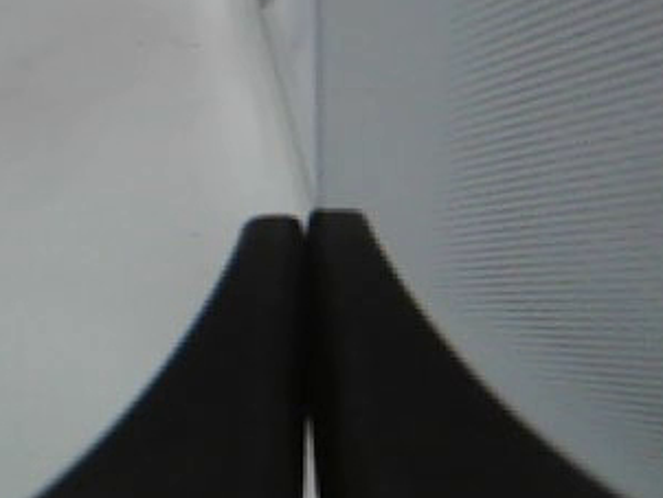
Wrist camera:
The point at (12,198) has a depth from the camera of 397 mm.
The estimated depth of the point at (106,246) from the camera is 380 mm.
The extra depth of the point at (596,385) over the point at (628,235) is 32 mm.
From the viewpoint of this photo, the point at (233,492) is 72 mm away.
The camera's distance to the point at (639,428) comes out to 239 mm.
The camera's distance to the point at (416,468) comes out to 74 mm.
The real-world distance between the point at (596,385) and the point at (628,235) is approximately 45 mm.
